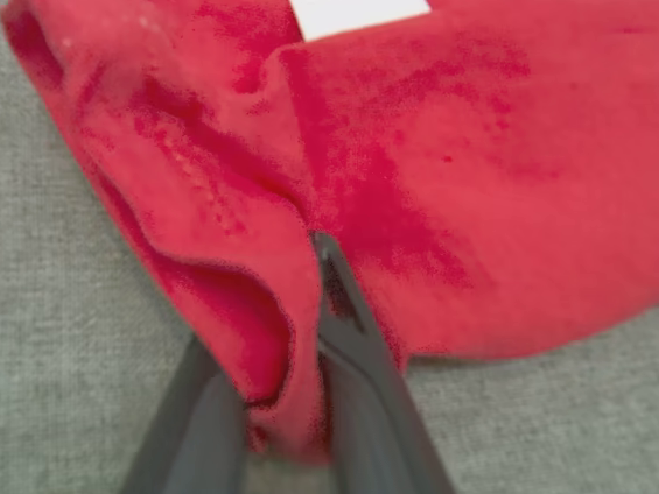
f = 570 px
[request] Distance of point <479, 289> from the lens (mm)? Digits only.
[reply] 94
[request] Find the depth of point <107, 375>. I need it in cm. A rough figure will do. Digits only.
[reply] 8
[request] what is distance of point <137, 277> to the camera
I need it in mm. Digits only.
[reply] 88
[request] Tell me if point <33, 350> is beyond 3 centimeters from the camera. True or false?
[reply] true
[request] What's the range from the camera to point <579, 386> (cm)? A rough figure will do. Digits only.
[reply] 10
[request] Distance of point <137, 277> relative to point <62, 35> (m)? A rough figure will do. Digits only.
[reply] 0.04
